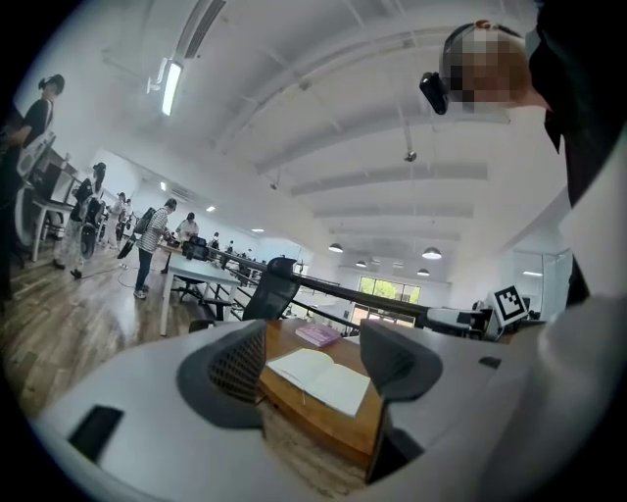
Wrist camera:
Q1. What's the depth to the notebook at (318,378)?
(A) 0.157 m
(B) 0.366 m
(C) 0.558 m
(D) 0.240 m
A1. (B) 0.366 m

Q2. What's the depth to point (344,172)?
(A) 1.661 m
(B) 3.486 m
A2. (B) 3.486 m

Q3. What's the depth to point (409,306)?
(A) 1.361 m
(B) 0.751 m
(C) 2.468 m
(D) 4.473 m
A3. (B) 0.751 m

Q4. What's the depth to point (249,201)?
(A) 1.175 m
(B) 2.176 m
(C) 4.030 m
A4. (C) 4.030 m

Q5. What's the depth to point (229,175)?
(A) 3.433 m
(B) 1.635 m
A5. (A) 3.433 m

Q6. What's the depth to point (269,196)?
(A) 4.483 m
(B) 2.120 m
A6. (A) 4.483 m

